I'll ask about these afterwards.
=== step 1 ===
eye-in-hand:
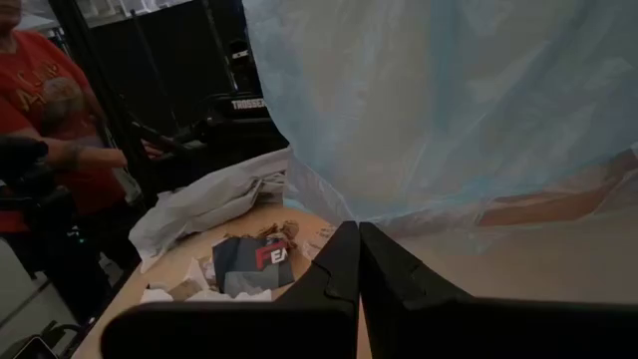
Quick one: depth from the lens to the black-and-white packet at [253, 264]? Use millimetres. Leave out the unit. 427
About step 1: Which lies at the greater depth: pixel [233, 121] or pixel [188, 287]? pixel [233, 121]
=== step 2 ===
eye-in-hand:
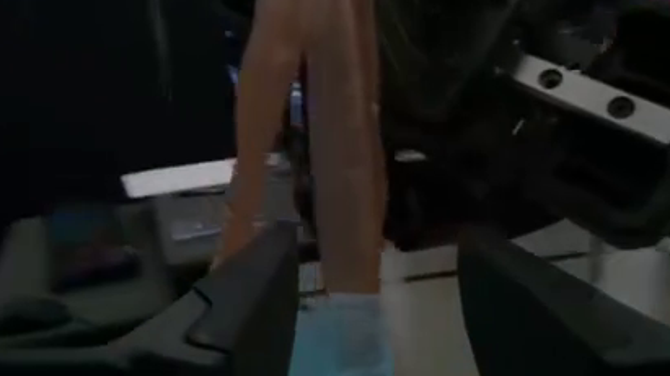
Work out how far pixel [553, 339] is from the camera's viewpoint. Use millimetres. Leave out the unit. 69
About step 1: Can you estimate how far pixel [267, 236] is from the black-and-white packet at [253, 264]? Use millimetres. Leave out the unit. 45
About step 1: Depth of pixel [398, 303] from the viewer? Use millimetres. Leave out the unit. 61
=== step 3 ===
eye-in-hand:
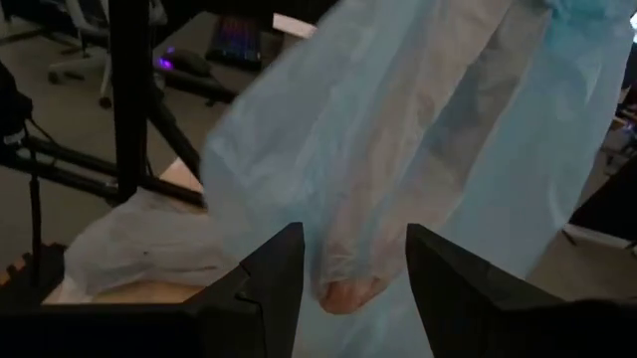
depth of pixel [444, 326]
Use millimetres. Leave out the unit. 76
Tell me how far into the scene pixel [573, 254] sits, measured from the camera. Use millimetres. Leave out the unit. 2566
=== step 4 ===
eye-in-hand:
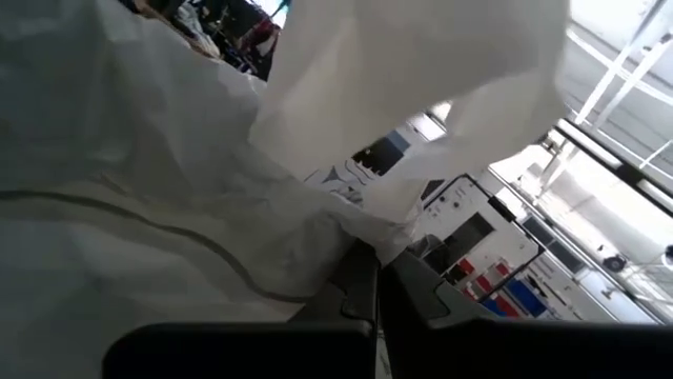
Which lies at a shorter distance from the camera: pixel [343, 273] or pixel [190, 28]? pixel [343, 273]
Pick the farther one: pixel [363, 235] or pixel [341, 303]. pixel [363, 235]
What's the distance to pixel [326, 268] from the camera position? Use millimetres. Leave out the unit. 107
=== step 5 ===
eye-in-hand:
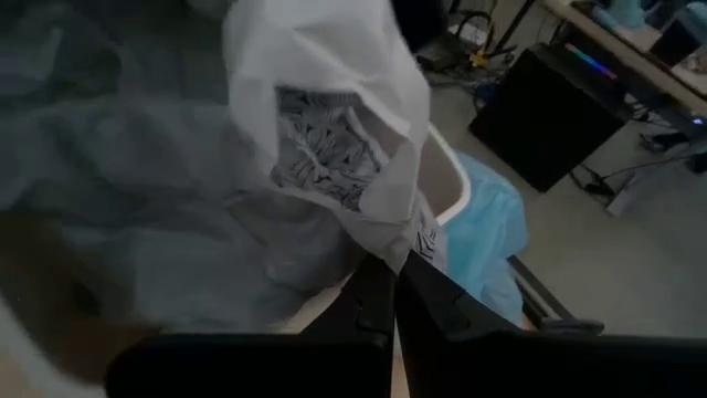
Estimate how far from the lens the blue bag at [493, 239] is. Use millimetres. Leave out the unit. 346
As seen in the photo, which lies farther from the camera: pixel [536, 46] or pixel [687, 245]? pixel [687, 245]
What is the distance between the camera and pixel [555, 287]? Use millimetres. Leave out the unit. 1683
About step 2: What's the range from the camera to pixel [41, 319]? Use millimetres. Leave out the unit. 870
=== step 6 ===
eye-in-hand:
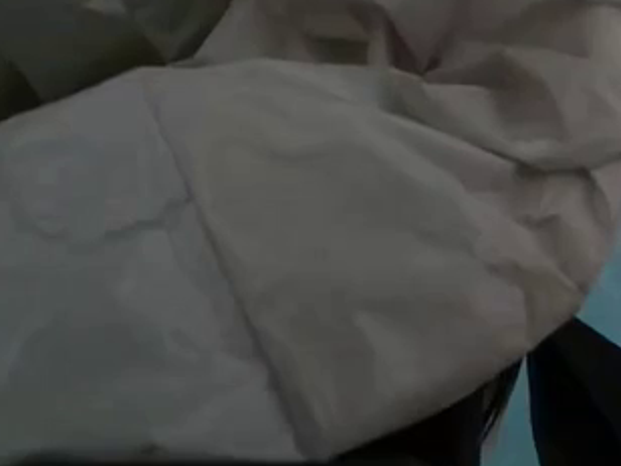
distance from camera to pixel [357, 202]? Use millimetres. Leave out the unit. 75
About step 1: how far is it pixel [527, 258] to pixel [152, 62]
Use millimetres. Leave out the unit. 1490
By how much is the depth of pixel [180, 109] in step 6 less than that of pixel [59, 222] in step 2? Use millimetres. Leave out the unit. 1196
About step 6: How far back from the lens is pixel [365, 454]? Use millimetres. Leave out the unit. 61
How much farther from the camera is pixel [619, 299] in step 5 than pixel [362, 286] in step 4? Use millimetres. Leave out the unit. 1696
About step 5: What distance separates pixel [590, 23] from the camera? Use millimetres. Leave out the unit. 1834
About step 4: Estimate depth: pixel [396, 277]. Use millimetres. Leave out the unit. 77
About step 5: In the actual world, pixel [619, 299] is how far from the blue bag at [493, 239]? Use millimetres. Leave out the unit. 1898
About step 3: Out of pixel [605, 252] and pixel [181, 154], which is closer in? pixel [181, 154]
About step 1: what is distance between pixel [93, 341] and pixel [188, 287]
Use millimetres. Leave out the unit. 122
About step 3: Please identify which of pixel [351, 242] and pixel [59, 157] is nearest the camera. pixel [351, 242]
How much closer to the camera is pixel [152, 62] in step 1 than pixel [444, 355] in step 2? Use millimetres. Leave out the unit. 898
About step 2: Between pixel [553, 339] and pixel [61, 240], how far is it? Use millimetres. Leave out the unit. 1263
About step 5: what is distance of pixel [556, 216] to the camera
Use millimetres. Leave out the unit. 2001
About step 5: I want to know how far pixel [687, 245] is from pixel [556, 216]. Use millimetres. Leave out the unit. 1000
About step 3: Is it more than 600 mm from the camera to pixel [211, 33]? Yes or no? Yes
